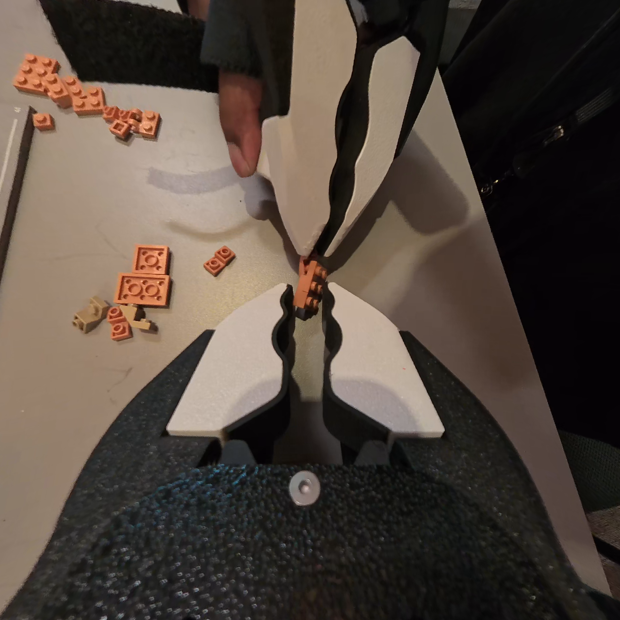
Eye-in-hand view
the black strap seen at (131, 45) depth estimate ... 4 inches
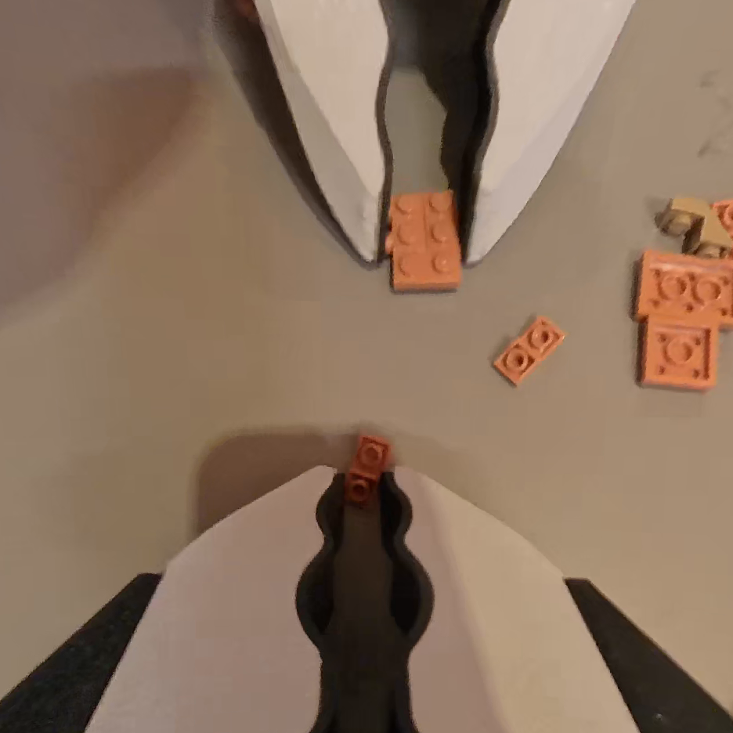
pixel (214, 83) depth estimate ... 8 inches
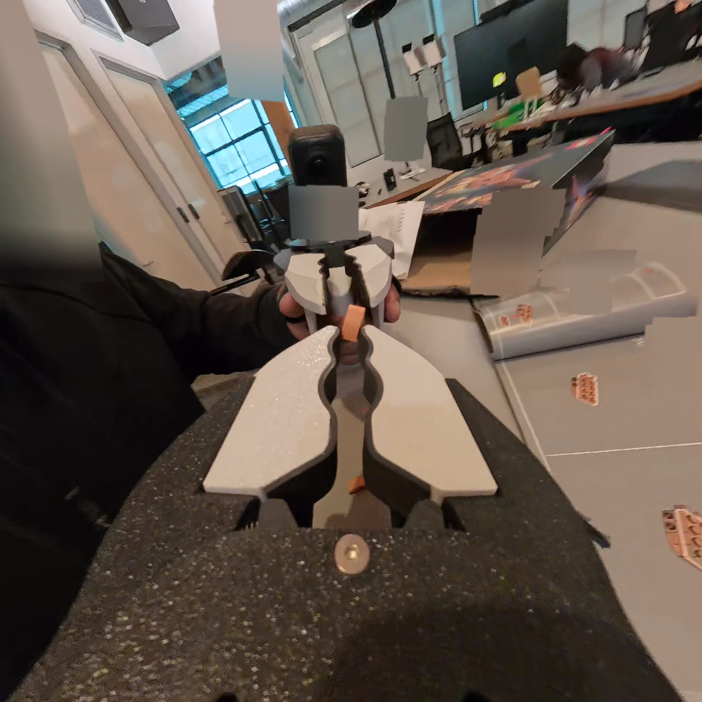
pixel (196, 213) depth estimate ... 126 inches
